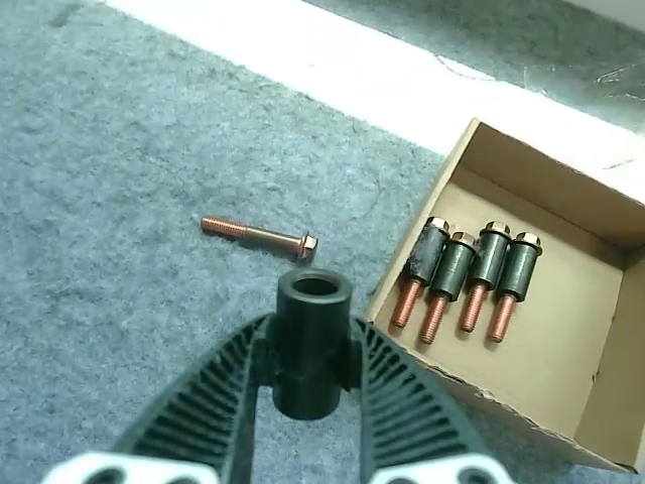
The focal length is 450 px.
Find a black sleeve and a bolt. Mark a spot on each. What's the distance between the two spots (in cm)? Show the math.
Black sleeve: at (310, 338), depth ≈ 11.0 cm
Bolt: at (259, 235), depth ≈ 28.5 cm
Gap across the image ≈ 5.0 cm
Depth gap = 28.5 - 11.0 = 17.5 cm
Straight-line distance = √(gap across the image² + depth gap²) = √(5.0² + 17.5²) = 18.2 cm
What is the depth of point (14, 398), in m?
0.242
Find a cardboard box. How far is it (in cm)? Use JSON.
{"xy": [564, 182], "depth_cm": 29.3}
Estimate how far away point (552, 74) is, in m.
0.374
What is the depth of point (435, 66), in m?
0.363
